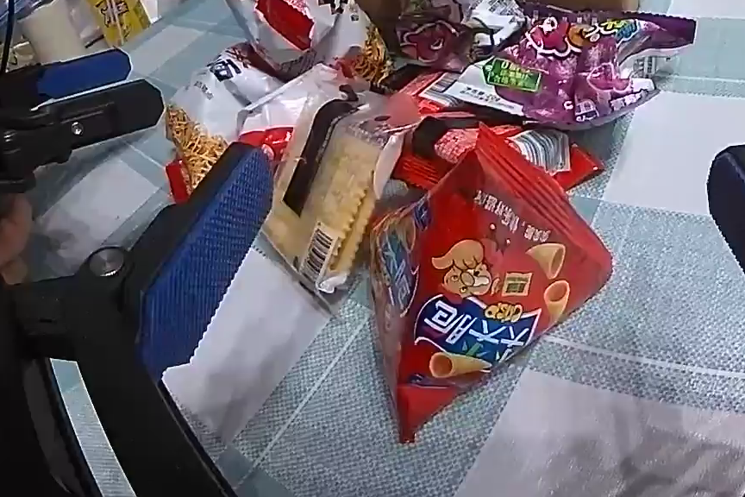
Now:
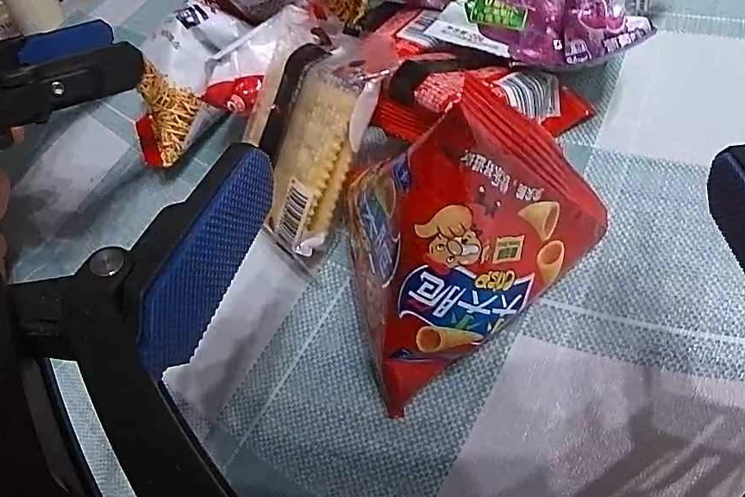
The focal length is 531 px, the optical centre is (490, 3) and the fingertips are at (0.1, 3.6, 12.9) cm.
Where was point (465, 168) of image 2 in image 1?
[478, 207]
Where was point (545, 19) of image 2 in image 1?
[557, 81]
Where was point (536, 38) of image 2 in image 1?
[549, 99]
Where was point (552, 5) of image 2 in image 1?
[564, 69]
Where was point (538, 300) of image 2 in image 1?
[545, 337]
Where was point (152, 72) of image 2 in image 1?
[184, 119]
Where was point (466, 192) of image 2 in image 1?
[479, 229]
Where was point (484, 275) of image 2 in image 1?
[494, 306]
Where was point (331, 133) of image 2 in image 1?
[356, 180]
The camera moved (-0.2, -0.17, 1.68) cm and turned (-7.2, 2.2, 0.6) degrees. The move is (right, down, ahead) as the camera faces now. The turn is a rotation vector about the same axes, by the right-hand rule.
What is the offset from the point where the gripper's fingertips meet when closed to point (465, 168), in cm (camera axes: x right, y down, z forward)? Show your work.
Same point in image 1: (478, 207)
Lens distortion: too large to triangulate
Depth ≈ 11.0 cm
Right of the camera = (x − centre x) × depth / focal length = (465 − 490) × 11.0 / 531 = -0.5 cm
Down from the camera = (y − centre y) × depth / focal length = (168 − 3) × 11.0 / 531 = 3.4 cm
From the fingertips = (right, down, depth) − fingertips = (-0.5, 3.4, 11.0) − (0.1, 3.6, 12.9) = (-0.6, -0.2, -1.9) cm
Would closing now pinch that exact spot? yes
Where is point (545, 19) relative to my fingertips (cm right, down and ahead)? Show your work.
Same point in image 1: (557, 81)
Lens distortion: small
Corrected for the turn = (557, 81) rotated by (7.2, -2.2, -0.6) degrees = (536, 13)
Parallax in x = 536 − 545 = -9 px, too small to triangulate
Depth ≈ 21.3 cm
Right of the camera = (x − centre x) × depth / focal length = (545 − 490) × 21.3 / 531 = 2.2 cm
Down from the camera = (y − centre y) × depth / focal length = (19 − 3) × 21.3 / 531 = 0.6 cm
From the fingertips = (right, down, depth) − fingertips = (2.2, 0.6, 21.3) − (0.1, 3.6, 12.9) = (2.1, -3.0, 8.4) cm
Would closing now pinch that exact spot? no
